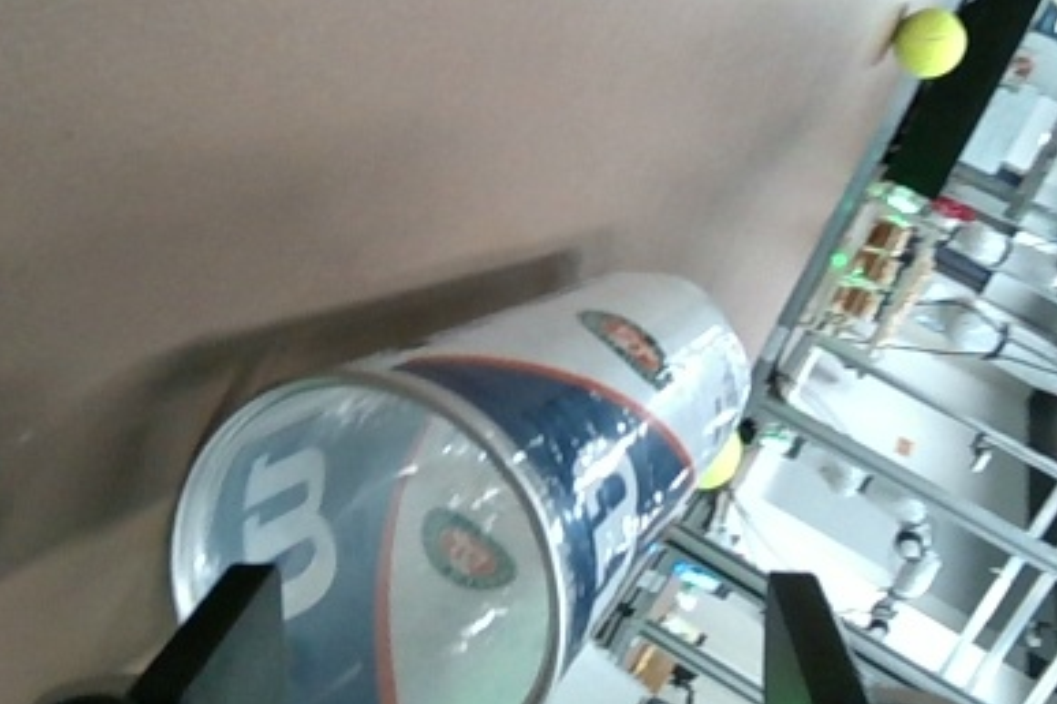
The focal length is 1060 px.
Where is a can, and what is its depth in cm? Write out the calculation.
Location: (457, 497)
Edge pixels: (294, 383), (610, 602)
Size in the image = √((610 - 294)² + (602 - 383)²) = 384 px
Physical size ≈ 7.2 cm
Depth = focal length × physical size / size in the image = 1060 × 7.2 / 384 = 19.9 cm
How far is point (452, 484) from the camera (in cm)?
21.2
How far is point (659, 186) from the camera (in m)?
0.428
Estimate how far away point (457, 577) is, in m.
0.208
